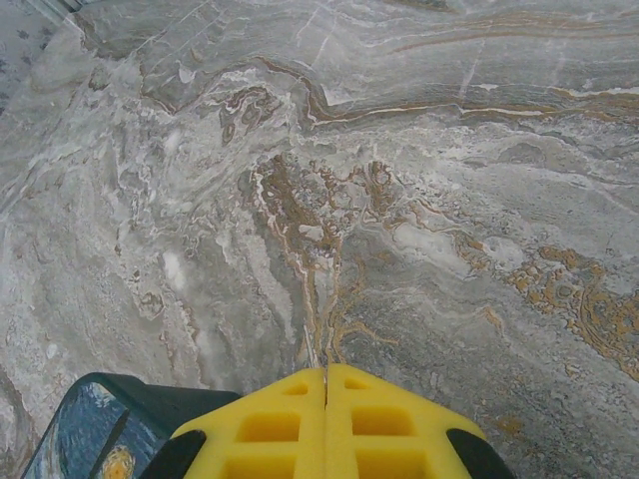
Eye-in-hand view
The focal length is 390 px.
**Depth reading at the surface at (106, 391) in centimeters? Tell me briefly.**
Roughly 12.6 centimetres from the viewpoint.

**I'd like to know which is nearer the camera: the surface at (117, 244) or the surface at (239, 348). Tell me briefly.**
The surface at (239, 348), by the look of it.

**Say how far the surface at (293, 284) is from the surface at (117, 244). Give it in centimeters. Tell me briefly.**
I get 15.7 centimetres.

